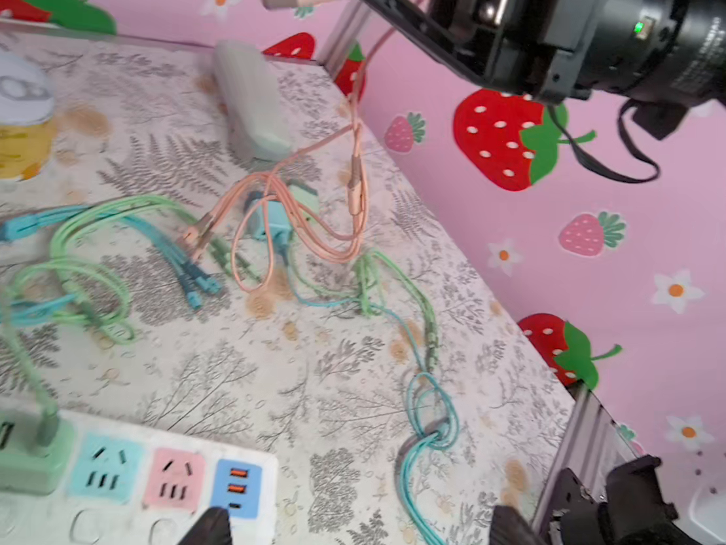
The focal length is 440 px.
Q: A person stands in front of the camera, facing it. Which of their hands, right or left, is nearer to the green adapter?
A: right
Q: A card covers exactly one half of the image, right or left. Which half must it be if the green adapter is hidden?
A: left
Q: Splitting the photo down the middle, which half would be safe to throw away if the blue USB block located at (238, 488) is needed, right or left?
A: right
